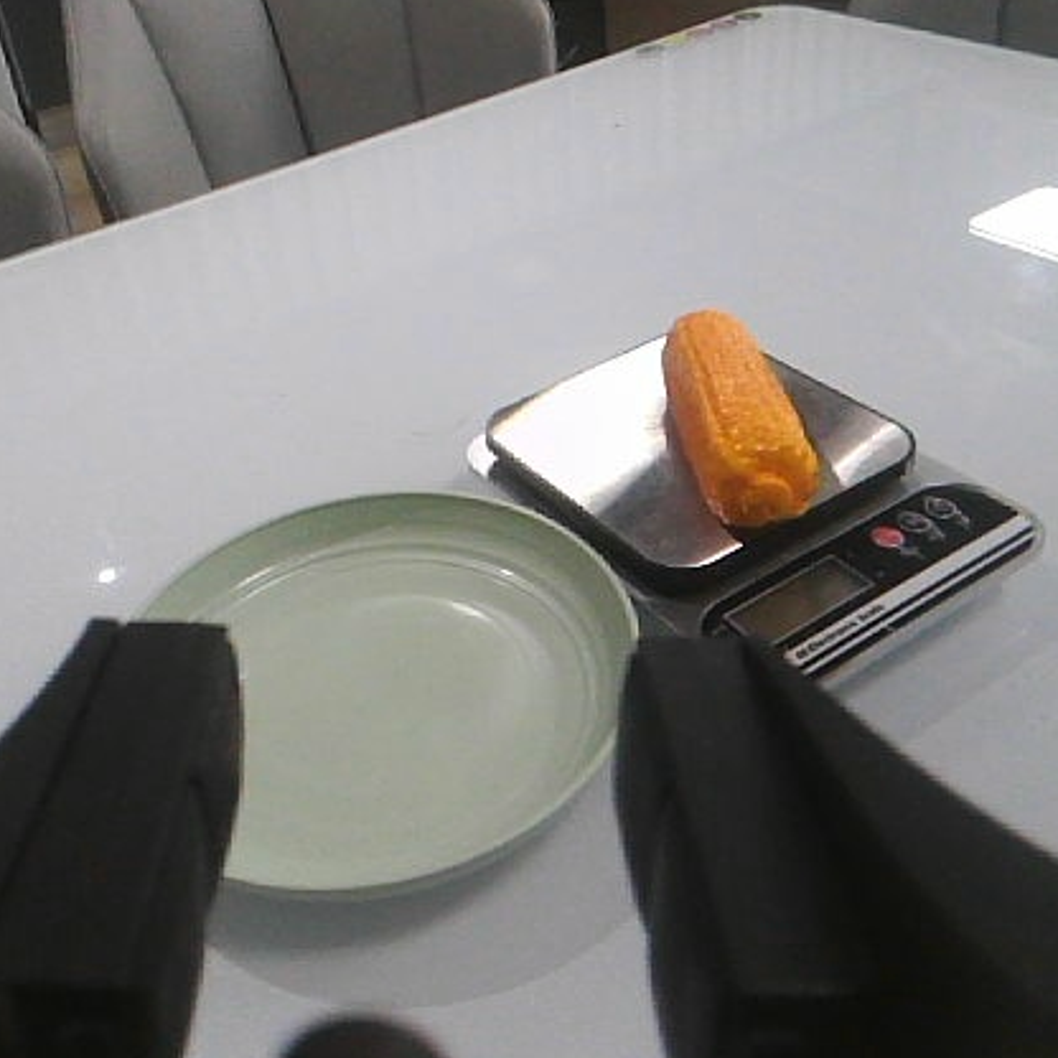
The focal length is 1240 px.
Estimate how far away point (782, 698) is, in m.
0.098
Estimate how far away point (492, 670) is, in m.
0.470
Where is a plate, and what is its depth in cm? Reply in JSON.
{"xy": [436, 642], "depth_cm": 48.7}
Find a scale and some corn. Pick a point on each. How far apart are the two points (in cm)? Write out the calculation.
Scale: at (893, 550), depth ≈ 47.5 cm
Corn: at (751, 456), depth ≈ 45.5 cm
Gap across the image ≈ 6.9 cm
Depth gap = 47.5 - 45.5 = 2.0 cm
Distance = sqrt(gap across the image^2 + depth gap^2) = sqrt(6.9^2 + 2.0^2) = 7.2 cm
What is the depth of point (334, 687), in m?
0.472
